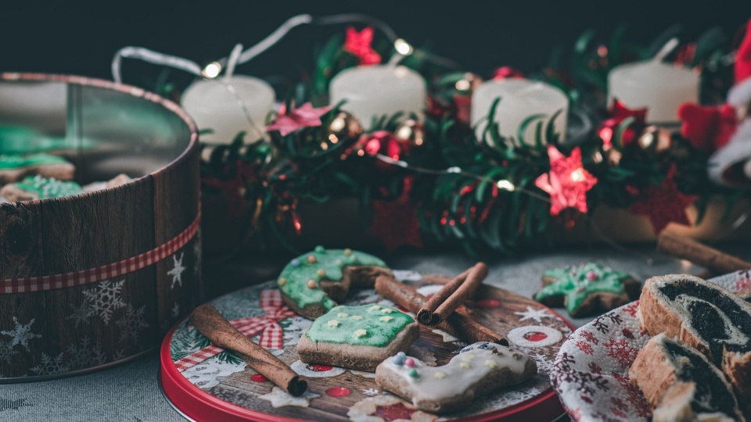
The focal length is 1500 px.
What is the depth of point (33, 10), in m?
0.999
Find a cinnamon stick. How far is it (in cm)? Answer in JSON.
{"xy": [449, 325], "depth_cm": 74.2}
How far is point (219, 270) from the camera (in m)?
0.857
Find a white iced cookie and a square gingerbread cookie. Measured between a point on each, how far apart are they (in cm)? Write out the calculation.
White iced cookie: pixel (455, 377), depth: about 67.3 cm
Square gingerbread cookie: pixel (357, 336), depth: about 70.6 cm
Difference in the image plane: about 4.7 cm
Depth difference = 70.6 - 67.3 = 3.3 cm
Total distance = sqrt(difference in the image plane^2 + depth difference^2) = sqrt(4.7^2 + 3.3^2) = 5.7 cm
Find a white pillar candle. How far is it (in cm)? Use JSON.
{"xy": [519, 107], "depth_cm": 85.3}
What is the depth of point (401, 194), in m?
0.847
